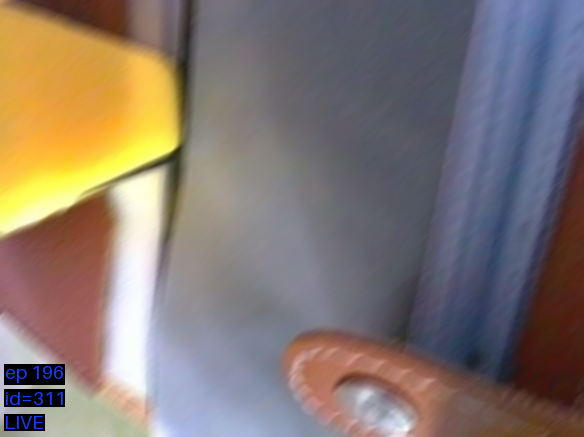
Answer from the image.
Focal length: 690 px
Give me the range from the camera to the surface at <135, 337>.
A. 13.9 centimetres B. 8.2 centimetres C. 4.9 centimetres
A.
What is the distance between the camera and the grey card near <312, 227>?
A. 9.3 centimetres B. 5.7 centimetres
A.
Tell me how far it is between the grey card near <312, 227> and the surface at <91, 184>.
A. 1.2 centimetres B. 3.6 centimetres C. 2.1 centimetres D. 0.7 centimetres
B.
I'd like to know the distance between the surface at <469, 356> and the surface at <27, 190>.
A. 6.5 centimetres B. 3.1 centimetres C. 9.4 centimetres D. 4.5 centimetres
A.
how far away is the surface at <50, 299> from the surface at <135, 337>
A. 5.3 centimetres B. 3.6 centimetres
B.
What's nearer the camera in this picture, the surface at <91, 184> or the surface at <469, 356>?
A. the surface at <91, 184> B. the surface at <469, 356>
B.
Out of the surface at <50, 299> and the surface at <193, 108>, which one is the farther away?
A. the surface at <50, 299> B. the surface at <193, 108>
A.
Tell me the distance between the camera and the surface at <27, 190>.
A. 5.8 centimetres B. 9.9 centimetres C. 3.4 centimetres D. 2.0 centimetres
B.
